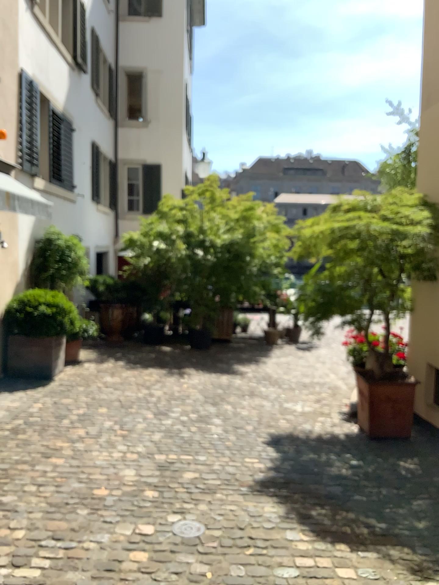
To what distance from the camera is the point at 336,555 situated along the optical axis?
260cm

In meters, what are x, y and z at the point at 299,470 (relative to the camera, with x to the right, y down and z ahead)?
(0.60, 1.37, 3.76)

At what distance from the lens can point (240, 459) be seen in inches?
156

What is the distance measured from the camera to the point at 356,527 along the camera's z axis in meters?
2.91

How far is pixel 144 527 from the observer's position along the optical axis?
2.76m

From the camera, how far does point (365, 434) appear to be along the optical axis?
4.76 m

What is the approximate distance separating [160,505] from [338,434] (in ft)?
7.49

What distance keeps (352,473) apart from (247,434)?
1174 mm

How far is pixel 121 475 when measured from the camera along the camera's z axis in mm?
3496

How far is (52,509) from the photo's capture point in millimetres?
2939

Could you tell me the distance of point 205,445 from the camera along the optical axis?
4273mm

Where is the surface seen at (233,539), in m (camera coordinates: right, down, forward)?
(0.07, 1.35, 2.69)

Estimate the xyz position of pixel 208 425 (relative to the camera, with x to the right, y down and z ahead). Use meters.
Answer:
(-0.12, 1.34, 4.94)

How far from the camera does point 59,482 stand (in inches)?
131
